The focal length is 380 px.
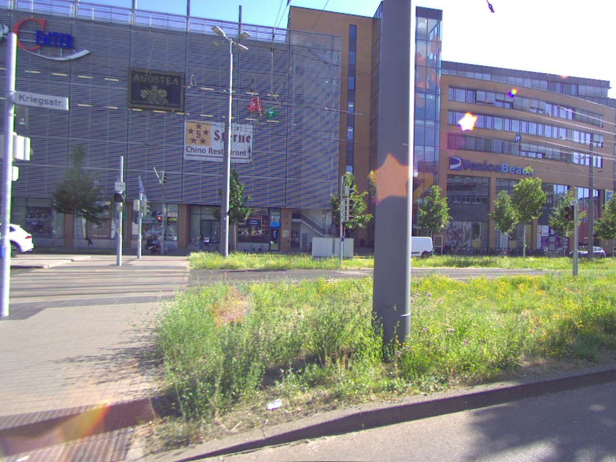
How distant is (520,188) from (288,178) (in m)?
23.1

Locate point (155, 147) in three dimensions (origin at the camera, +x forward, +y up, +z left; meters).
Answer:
(39.86, 8.24, 15.51)

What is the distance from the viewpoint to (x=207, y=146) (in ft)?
133

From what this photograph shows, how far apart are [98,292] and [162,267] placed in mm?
6419

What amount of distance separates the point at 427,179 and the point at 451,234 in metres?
9.14

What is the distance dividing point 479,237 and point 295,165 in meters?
28.2

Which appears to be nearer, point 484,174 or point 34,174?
point 34,174

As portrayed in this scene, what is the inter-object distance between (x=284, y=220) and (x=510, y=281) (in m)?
31.8

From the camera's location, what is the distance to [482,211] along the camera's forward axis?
51.7m

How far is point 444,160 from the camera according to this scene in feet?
165

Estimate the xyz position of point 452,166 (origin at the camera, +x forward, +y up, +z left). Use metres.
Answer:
(50.62, 8.37, -19.75)

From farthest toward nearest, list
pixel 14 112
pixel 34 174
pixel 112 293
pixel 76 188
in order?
pixel 34 174
pixel 76 188
pixel 112 293
pixel 14 112

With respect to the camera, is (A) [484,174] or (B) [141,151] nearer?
(B) [141,151]

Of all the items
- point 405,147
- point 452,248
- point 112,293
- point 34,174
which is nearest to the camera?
point 405,147

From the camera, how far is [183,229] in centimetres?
4073

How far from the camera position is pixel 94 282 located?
1067cm

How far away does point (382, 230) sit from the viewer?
4417 mm

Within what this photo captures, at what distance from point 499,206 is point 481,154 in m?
12.9

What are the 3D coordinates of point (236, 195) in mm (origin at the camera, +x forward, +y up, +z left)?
(33567, 2960, 6203)

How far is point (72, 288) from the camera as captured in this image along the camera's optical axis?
941cm

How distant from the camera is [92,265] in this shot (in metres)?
15.2

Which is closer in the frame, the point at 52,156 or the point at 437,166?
the point at 52,156

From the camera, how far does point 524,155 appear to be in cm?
5325
